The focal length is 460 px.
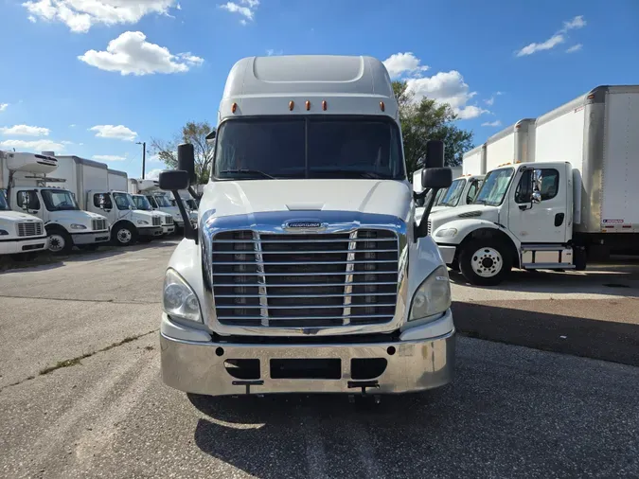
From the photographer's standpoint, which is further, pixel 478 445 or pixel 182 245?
pixel 182 245

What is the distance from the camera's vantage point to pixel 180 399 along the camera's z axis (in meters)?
3.80

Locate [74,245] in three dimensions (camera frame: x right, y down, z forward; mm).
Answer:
(-8056, 202, 15203)

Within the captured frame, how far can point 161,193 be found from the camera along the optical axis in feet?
79.5

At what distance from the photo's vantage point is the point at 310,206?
10.3 feet

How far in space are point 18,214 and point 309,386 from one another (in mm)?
12665

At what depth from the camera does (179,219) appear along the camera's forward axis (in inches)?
900

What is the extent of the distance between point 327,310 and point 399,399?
1223 mm

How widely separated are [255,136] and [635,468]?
12.6 feet

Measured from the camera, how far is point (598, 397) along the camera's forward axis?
384 centimetres

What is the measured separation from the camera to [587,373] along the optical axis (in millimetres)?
4395

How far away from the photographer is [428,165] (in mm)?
4582

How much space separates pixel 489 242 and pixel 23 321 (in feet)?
25.3

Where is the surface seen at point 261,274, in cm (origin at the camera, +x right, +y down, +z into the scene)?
(-37, 22, 299)

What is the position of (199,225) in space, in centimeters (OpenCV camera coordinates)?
(-86, -10, 331)

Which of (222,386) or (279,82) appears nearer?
(222,386)

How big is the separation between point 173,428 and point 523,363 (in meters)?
3.38

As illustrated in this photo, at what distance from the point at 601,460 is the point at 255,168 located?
340 centimetres

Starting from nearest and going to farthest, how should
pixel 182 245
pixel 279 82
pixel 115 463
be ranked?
pixel 115 463 < pixel 182 245 < pixel 279 82

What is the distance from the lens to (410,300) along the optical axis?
3104mm

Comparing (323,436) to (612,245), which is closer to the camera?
(323,436)

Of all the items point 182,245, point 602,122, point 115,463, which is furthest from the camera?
point 602,122

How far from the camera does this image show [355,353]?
2.94 m
